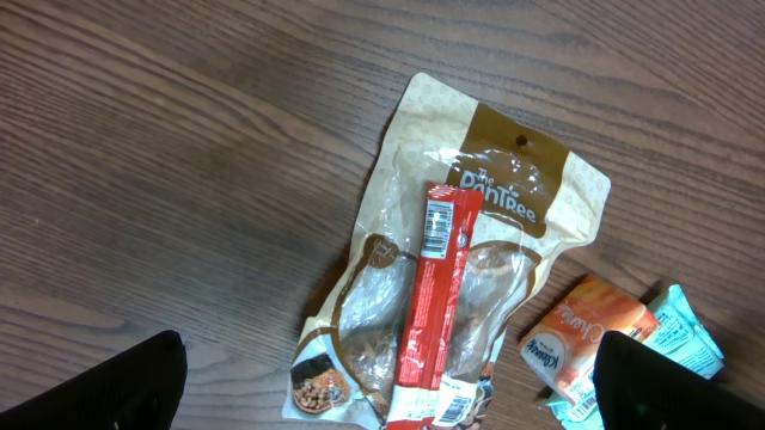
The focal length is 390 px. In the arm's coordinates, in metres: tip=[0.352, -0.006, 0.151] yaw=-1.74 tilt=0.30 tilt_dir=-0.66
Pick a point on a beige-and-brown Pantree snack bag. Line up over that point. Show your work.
Beige-and-brown Pantree snack bag: at (456, 145)
Going straight down, the gripper lands at: (346, 220)
Offset right in the image: about 0.064 m
Offset up in the image: about 0.048 m
Image right, in the arm's axes = (cos(yaw), sin(yaw)) = (cos(-1.74), sin(-1.74)) = (-0.168, -0.986)
Image up, in the arm's axes = (-sin(yaw), cos(yaw)) = (0.986, -0.168)
Move = offset right * image right + offset up * image up = 0.064 * (-0.168, -0.986) + 0.048 * (0.986, -0.168) = (0.037, -0.071) m
Target = tip + move = (0.352, -0.006) + (0.037, -0.071) = (0.389, -0.077) m
Length of the move = sqrt(0.037^2 + (-0.071)^2) = 0.080 m
Already lined up (within 0.02 m)? 0.080 >= 0.02, so no
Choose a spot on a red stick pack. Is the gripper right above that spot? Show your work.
Red stick pack: at (452, 202)
Going straight down, the gripper lands at: (346, 220)
Offset right in the image: about 0.058 m
Offset up in the image: about 0.017 m
Image right, in the arm's axes = (cos(yaw), sin(yaw)) = (cos(-1.74), sin(-1.74)) = (-0.168, -0.986)
Image up, in the arm's axes = (-sin(yaw), cos(yaw)) = (0.986, -0.168)
Move = offset right * image right + offset up * image up = 0.058 * (-0.168, -0.986) + 0.017 * (0.986, -0.168) = (0.007, -0.060) m
Target = tip + move = (0.352, -0.006) + (0.007, -0.060) = (0.359, -0.066) m
Length of the move = sqrt(0.007^2 + (-0.060)^2) = 0.060 m
Lined up (within 0.02 m)? 0.060 >= 0.02, so no
